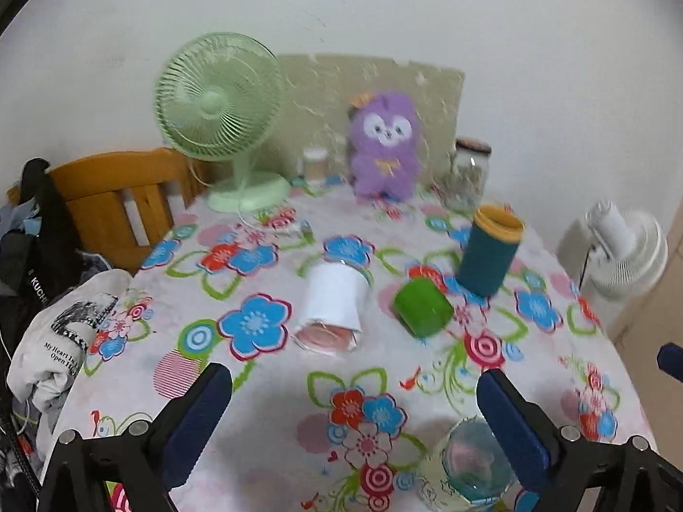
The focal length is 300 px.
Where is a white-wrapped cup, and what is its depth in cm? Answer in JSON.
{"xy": [329, 326], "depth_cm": 26.0}
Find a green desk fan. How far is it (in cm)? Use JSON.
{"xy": [219, 90], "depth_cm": 32.6}
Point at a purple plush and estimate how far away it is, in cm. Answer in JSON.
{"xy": [385, 131], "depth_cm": 50.4}
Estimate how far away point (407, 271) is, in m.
0.399
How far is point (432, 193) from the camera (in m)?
0.617
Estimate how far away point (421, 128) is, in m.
0.571
